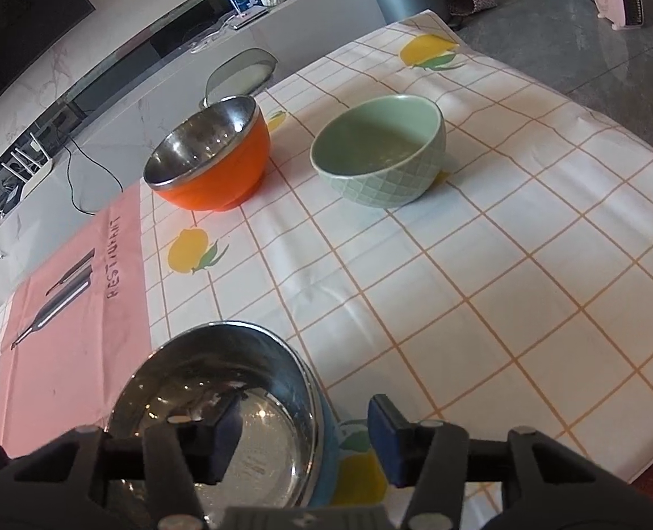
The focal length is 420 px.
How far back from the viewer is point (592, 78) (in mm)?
894

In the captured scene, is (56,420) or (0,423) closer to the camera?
(56,420)

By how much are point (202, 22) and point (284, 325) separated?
1.619 metres

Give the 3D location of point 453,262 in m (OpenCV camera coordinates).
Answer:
(0.077, -0.002, 0.253)

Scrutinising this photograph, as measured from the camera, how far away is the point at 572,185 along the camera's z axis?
24.7 cm

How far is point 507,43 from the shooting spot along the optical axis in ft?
3.753

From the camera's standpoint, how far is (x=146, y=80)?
4.694 feet

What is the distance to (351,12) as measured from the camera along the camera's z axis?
137.1cm

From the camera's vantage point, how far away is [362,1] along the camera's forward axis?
1.357m

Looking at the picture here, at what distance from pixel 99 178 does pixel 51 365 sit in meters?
1.254

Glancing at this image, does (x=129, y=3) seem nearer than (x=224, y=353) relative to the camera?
No

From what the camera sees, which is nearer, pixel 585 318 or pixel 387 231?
pixel 585 318

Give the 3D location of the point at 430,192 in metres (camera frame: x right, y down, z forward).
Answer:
(0.074, -0.052, 0.296)

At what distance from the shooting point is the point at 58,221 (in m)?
1.438

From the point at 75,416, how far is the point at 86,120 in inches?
61.47

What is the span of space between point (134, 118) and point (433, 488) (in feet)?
5.106

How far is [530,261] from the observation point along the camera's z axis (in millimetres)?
230

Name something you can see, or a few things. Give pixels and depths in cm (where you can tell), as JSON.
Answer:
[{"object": "pale green bowl", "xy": [383, 151], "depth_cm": 32.0}, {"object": "orange steel-lined bowl", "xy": [210, 156]}]
